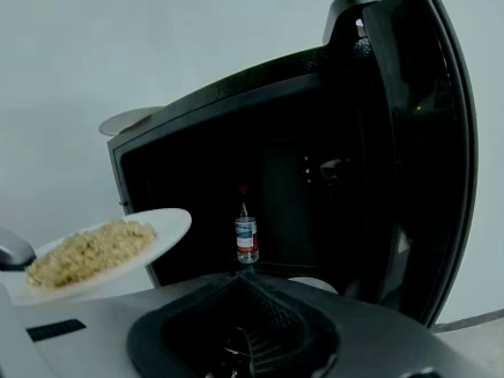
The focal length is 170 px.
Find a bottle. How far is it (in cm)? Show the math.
Pixel: (245, 224)
Edges: (242, 185), (248, 263)
Size in pixels = √((248 − 242)² + (263 − 185)²) = 78 px
Physical size ≈ 22.6 cm
Depth = focal length × physical size / size in pixels = 170 × 22.6 / 78 = 49.3 cm
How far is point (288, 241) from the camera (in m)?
0.46
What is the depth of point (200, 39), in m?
0.53
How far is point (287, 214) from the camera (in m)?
0.45
